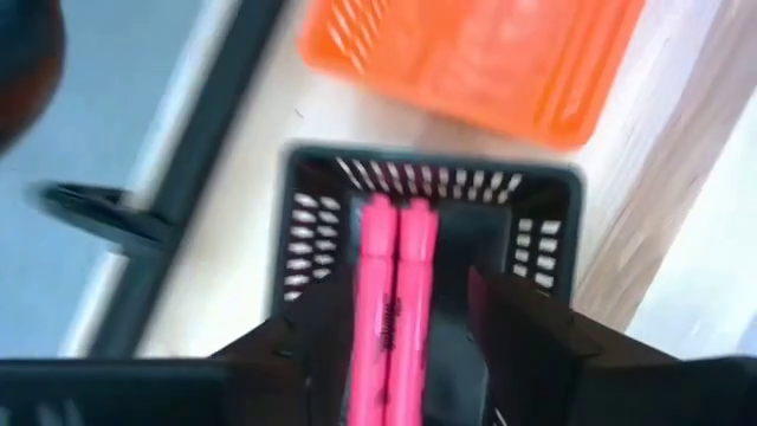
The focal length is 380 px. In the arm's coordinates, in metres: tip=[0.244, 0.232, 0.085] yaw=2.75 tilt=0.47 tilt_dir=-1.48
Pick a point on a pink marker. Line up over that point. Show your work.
Pink marker: pixel (419, 219)
Where the gripper would land: (441, 265)
Error right in the image ≈ -0.008 m
Error up in the image ≈ 0.023 m
Image right, in the arm's axes = (cos(yaw), sin(yaw)) = (cos(2.75), sin(2.75)) = (-0.924, 0.382)
Image up, in the arm's axes = (-sin(yaw), cos(yaw)) = (-0.382, -0.924)
Move = error right × image right + error up × image up = -0.008 × (-0.924, 0.382) + 0.023 × (-0.382, -0.924) = (-0.001, -0.024) m
New position = tip + move = (0.244, 0.232) + (-0.001, -0.024) = (0.243, 0.208) m
Distance to move = √((-0.001)² + (-0.024)²) = 0.024 m
Lined up before the move (within 0.02 m)? 0.024 ≥ 0.02, so no
